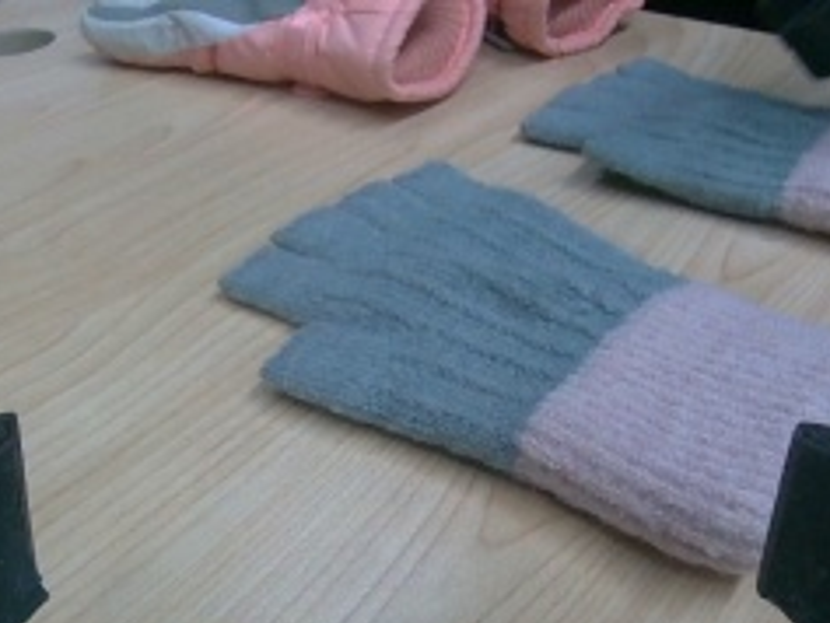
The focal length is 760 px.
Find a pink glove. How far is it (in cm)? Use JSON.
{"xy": [379, 50], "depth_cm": 29.7}
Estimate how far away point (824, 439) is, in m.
0.081
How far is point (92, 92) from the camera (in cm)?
35.4
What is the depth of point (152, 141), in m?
0.311
